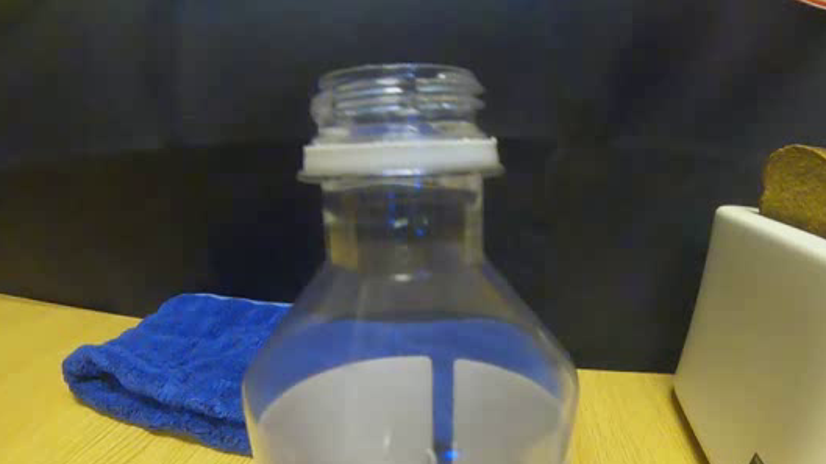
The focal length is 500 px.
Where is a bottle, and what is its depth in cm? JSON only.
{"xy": [411, 374], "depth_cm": 7.8}
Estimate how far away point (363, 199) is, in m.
0.083
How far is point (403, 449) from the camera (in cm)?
7.6
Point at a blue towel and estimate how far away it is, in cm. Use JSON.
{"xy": [153, 377], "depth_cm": 27.3}
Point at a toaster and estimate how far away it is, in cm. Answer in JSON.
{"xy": [820, 463], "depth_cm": 14.3}
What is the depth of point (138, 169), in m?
0.364
